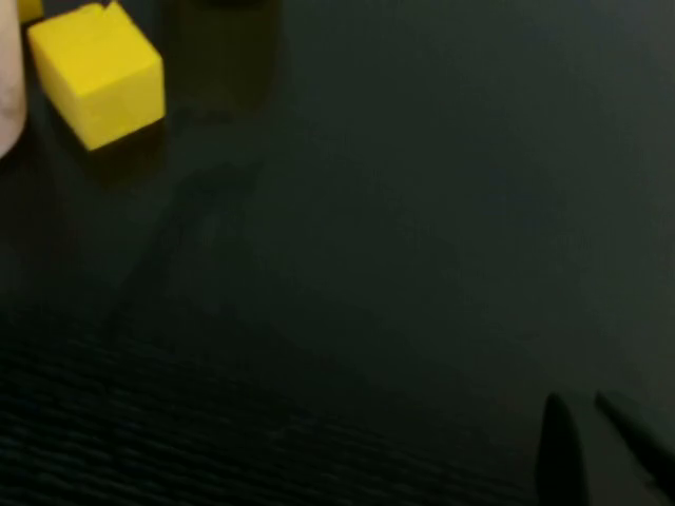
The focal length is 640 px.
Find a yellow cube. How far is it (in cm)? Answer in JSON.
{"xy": [99, 69], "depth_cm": 25.3}
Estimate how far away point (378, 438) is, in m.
0.253
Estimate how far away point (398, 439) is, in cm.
25.5
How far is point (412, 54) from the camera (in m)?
0.344
